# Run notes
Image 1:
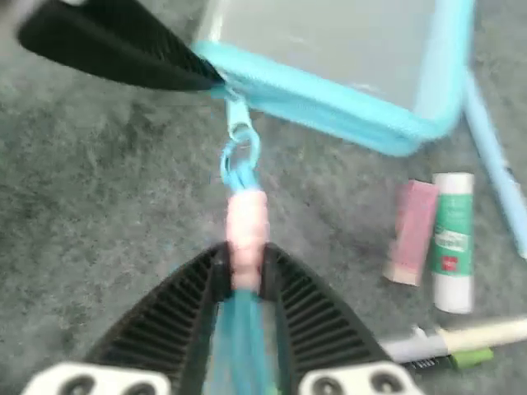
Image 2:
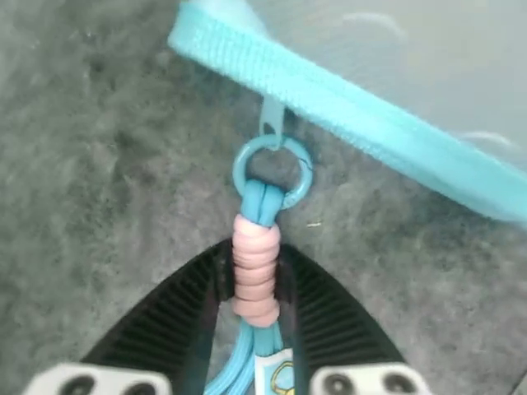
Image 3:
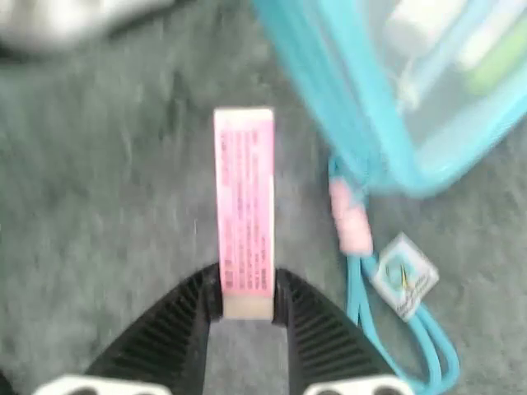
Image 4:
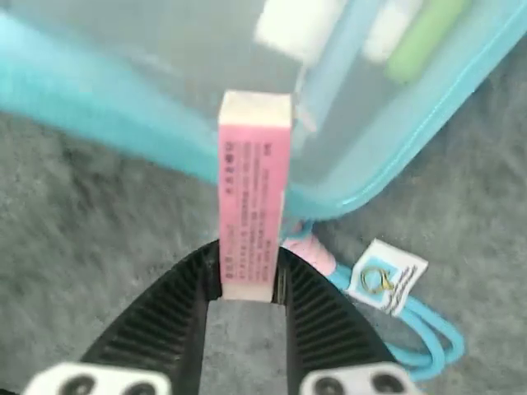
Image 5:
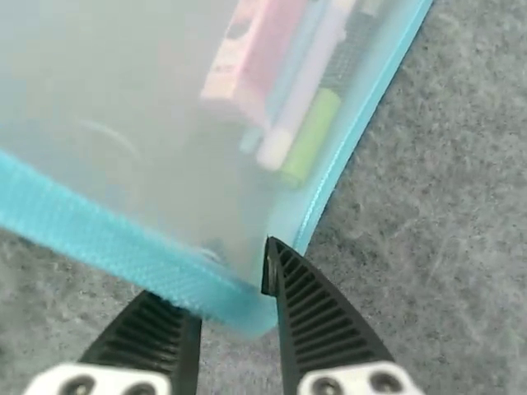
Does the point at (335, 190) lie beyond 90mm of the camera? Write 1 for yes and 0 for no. 1
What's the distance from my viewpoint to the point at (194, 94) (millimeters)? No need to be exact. Depth: 148mm.
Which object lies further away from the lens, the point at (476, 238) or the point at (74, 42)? The point at (476, 238) sits farther back.
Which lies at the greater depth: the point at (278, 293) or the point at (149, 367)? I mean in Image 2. That would be the point at (278, 293).
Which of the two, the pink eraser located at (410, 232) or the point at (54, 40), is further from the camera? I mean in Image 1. That would be the pink eraser located at (410, 232).
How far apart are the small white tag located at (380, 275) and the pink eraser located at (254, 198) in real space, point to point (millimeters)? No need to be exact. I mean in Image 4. Looks like 98mm.
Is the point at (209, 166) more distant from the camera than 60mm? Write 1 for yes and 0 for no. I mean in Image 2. 1
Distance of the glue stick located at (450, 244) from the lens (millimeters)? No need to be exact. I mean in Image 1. Roughly 213mm from the viewpoint.
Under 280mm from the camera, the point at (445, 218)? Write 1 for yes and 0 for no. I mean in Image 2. 1
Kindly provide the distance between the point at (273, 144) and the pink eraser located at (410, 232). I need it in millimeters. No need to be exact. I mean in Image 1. Looks like 92mm.
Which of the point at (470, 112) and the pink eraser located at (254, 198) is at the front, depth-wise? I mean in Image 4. It's the pink eraser located at (254, 198).
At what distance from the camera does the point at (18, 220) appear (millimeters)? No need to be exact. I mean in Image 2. Looks like 115mm.
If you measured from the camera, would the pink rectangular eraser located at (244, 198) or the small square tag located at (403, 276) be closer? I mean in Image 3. the pink rectangular eraser
